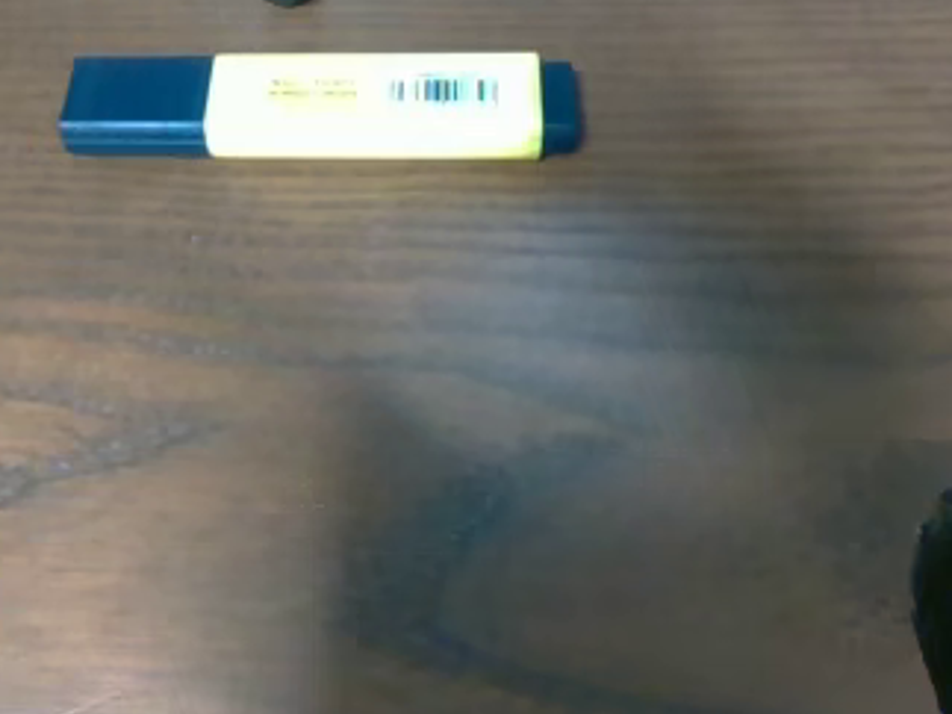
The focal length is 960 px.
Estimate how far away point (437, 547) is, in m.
0.181
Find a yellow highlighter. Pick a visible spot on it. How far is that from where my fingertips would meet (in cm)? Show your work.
Where the fingertips would meet: pixel (440, 572), depth ≈ 9.5 cm
Yellow highlighter: pixel (204, 104), depth ≈ 21.5 cm
Ahead = object depth − fingertip depth = 21.5 − 9.5 = 12.0 cm
Right of the fingertips ≈ -5.3 cm
Down from the fingertips ≈ -6.1 cm
Straight-line distance = √(ahead² + right² + down²) = √(12.0² + (-5.3)² + (-6.1)²) = 14.5 cm
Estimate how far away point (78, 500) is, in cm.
18.7
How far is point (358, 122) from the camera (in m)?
0.213
